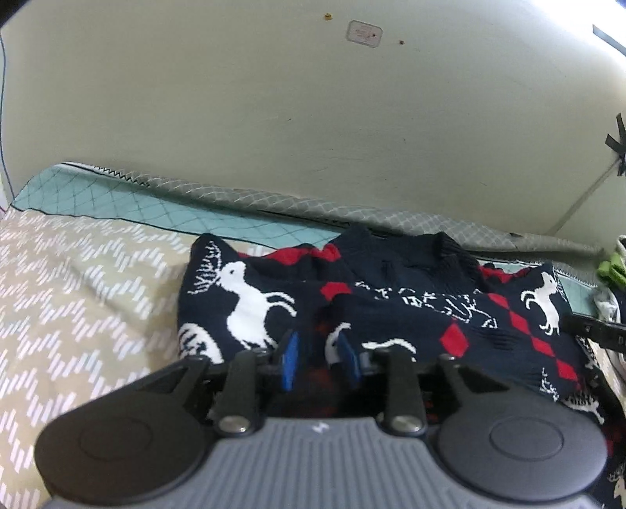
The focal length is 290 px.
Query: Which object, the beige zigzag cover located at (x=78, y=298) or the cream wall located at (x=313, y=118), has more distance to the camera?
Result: The more distant is the cream wall.
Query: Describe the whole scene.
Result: A black and grey gripper fills the bottom of the view, facing a navy knitted garment patterned with white reindeer and red diamonds. The garment rests on beige and teal patterned fabric. Behind it is a plain, pale wall with a small plate near the top and a bit of black tape at the right.
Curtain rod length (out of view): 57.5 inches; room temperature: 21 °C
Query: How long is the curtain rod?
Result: The curtain rod is 57.5 inches long.
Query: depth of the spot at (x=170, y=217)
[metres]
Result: It's about 0.265 meters away.
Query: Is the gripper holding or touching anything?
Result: The gripper doesn't appear to be holding anything, though the garment is just beyond its jaws.
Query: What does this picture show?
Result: A dark navy knitted garment with white reindeer and red diamonds lies on patterned fabric in front of a gripper, with a pale wall behind it.
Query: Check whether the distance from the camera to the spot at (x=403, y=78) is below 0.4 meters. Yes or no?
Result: Yes.
